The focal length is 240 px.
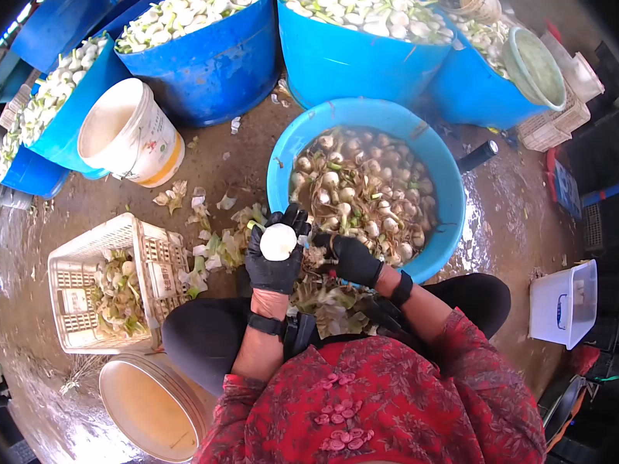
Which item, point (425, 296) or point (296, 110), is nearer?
point (425, 296)

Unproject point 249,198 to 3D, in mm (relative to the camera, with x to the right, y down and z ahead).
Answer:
(-194, -109, 757)

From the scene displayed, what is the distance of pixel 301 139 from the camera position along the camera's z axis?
655mm

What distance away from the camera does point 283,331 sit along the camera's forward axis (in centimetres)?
34.0

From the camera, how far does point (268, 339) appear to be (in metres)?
0.326

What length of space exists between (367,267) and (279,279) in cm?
14.3

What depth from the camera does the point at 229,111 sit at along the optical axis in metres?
0.767

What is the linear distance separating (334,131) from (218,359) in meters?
0.673

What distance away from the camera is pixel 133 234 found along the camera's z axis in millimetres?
456

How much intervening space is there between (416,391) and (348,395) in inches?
2.91

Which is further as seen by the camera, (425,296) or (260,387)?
(425,296)

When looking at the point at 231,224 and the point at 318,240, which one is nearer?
the point at 318,240

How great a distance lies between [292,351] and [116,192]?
995mm

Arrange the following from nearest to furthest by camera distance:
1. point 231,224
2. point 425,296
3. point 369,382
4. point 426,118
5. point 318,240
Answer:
1. point 369,382
2. point 425,296
3. point 318,240
4. point 231,224
5. point 426,118

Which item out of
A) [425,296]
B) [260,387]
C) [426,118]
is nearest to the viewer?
[260,387]

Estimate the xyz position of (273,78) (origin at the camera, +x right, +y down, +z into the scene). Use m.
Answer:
(-0.143, -0.633, 0.824)

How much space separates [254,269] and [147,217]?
682 millimetres

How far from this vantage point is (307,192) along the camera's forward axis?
2.155ft

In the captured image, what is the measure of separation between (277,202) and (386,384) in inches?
18.45

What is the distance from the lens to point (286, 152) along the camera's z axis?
0.620m

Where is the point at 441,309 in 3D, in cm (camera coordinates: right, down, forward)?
(21.2, 12.1, 32.5)

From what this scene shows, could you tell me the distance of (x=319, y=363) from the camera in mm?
281

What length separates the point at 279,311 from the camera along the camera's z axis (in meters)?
0.350
